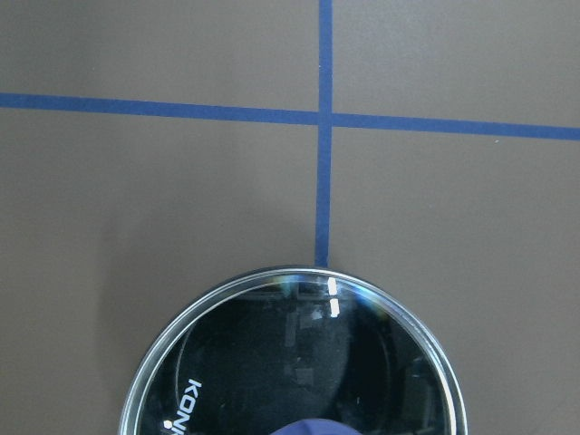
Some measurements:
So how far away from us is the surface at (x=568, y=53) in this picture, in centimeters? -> roughly 32.9 cm
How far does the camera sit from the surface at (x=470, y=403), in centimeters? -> roughly 31.1 cm
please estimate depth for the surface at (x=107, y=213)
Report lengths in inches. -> roughly 11.5 in
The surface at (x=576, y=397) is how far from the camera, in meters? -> roughly 0.319 m
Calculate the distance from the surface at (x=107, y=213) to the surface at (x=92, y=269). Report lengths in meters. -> roughly 0.040 m
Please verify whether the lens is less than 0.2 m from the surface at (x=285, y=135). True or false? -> false
